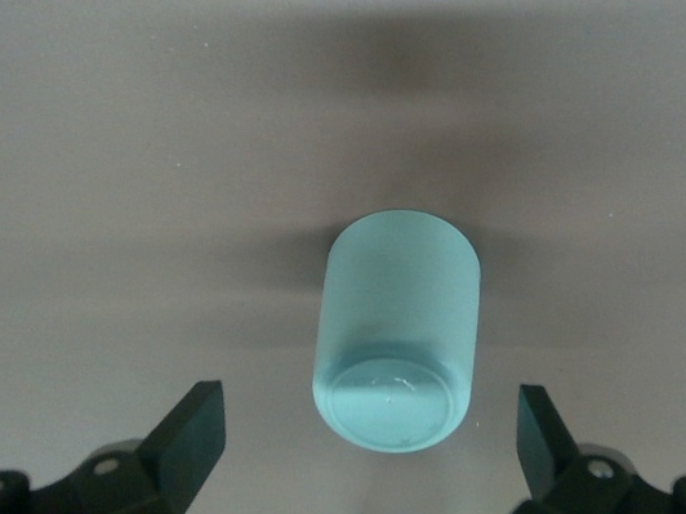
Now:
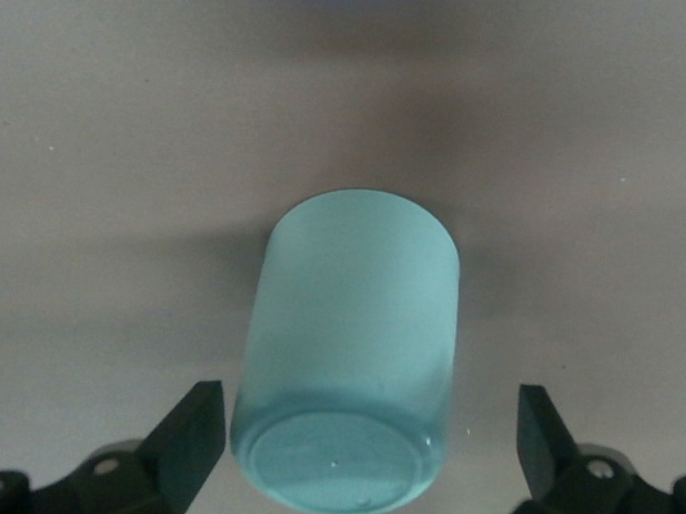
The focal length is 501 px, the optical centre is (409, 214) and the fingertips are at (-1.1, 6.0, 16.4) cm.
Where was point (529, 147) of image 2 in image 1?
[541, 180]
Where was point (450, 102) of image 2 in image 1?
[480, 142]
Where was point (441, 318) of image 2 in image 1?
[468, 308]
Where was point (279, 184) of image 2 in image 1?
[340, 204]
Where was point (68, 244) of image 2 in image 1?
[175, 243]
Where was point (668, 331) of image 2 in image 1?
[654, 339]
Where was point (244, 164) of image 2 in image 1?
[317, 187]
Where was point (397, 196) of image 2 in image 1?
[435, 217]
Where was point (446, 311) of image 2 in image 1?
[472, 304]
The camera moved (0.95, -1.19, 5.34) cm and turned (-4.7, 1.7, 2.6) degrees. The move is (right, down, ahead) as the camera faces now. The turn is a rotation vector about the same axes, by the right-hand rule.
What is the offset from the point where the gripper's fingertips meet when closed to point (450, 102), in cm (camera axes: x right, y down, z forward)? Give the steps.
Match in image 1: (480, 142)
Lens distortion: small
With the camera's turn undone = (480, 142) rotated by (4.7, -1.7, -2.6) degrees = (462, 97)
Disparity in x = 462 - 450 = 12 px
Pixels from centre = 462 - 409 = 53 px
Depth = (focal length × move right - pixels from centre × move ahead) / disparity = (501 × 0.95 - 53 × 5.34) / 12 = (475.95 - 283.02) / 12 = 192.93 / 12 = 16.1 cm
Right of the camera = (x - centre x) × depth / focal length = (450 - 409) × 16.1 / 501 = 1.3 cm
Down from the camera = (y - centre y) × depth / focal length = (102 - 214) × 16.1 / 501 = -3.6 cm
From the fingertips = (right, down, depth) - fingertips = (1.3, -3.6, 16.1) - (-1.1, 6.0, 16.4) = (2.4, -9.6, -0.3) cm
Between the fingers? no
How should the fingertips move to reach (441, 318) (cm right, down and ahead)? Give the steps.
Match in image 1: (468, 308)
Lens distortion: small
With the camera's turn undone = (468, 308) rotated by (4.7, -1.7, -2.6) degrees = (456, 263)
Disparity in y = 263 - 318 = -55 px
Pixels from centre = 263 - 214 = 49 px
Depth = (focal length × move down - pixels from centre × move ahead) / disparity = (501 × (-1.19) - 49 × 5.34) / (-55) = (-596.19 - 261.66) / (-55) = -857.85 / (-55) = 15.6 cm
Right of the camera = (x - centre x) × depth / focal length = (441 - 409) × 15.6 / 501 = 1.0 cm
Down from the camera = (y - centre y) × depth / focal length = (318 - 214) × 15.6 / 501 = 3.2 cm
From the fingertips = (right, down, depth) - fingertips = (1.0, 3.2, 15.6) - (-1.1, 6.0, 16.4) = (2.1, -2.8, -0.8) cm
Between the fingers? no
